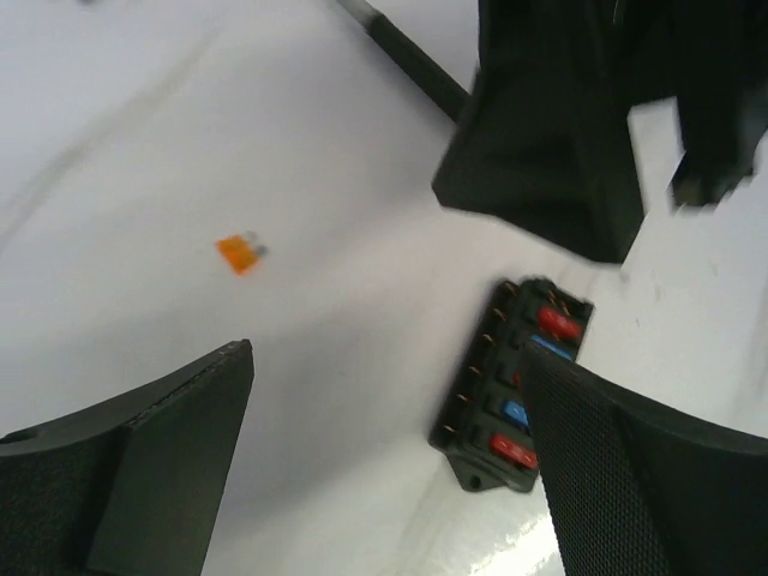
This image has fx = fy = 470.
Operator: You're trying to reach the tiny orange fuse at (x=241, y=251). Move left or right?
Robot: Looks like left.
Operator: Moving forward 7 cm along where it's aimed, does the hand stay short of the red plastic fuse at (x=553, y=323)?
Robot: no
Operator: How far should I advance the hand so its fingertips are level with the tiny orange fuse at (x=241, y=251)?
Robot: About 8.1 cm, forward only.
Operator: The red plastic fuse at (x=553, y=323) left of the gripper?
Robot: no
